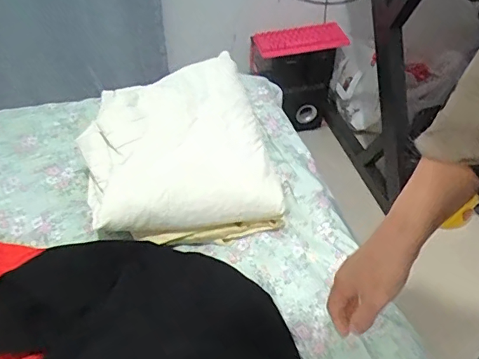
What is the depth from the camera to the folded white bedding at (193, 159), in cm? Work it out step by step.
Opposite edges: (87, 198), (262, 138)
Real size across the line of sight ~ 29.3 cm
Apparent size = sqrt((262 - 87)**2 + (198 - 138)**2) = 185 px
Focal length ~ 500 px
Depth = focal length * real size / apparent size = 500 * 29.3 / 185 = 79.2 cm
